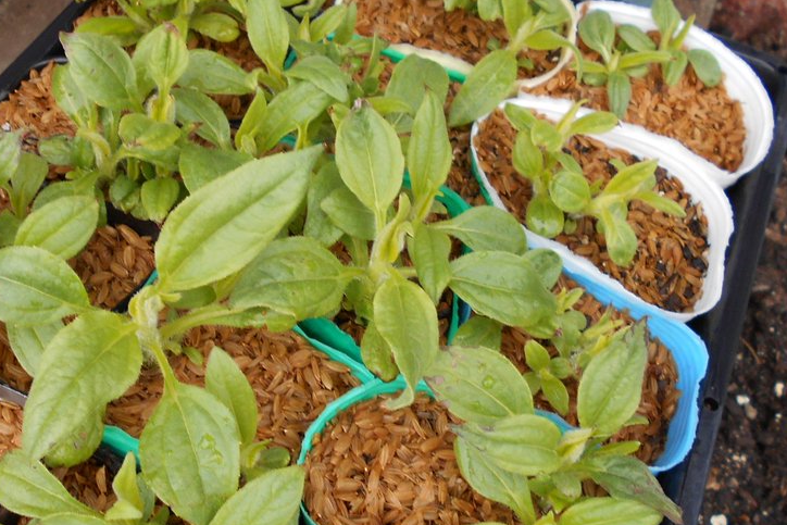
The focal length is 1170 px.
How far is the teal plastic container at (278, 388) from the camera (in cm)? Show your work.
Endpoints: (106, 419), (370, 377)
Real size: about 7.8 cm
Apparent size = sqrt((370 - 106)^2 + (419 - 377)^2) = 267 px
Depth = focal length * real size / apparent size = 1170 * 7.8 / 267 = 34.2 cm
